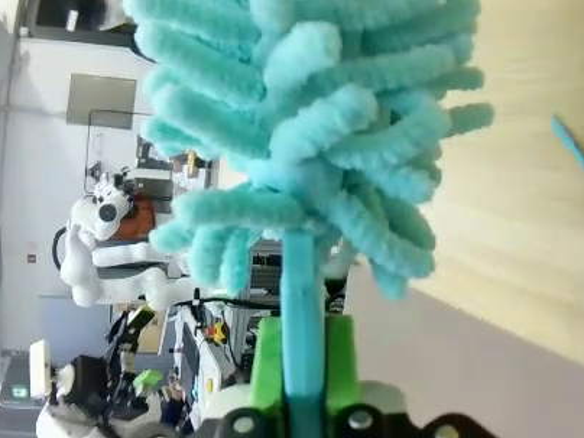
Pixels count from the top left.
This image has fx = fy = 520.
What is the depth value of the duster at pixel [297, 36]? 0.10 meters.
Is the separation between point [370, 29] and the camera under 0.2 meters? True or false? True.
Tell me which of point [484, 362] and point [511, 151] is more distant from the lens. Point [484, 362].
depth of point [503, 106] 0.23 meters.
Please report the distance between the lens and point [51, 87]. 5.80 meters.
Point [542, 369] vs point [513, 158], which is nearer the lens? Point [513, 158].
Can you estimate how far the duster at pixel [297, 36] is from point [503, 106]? 0.17 meters.
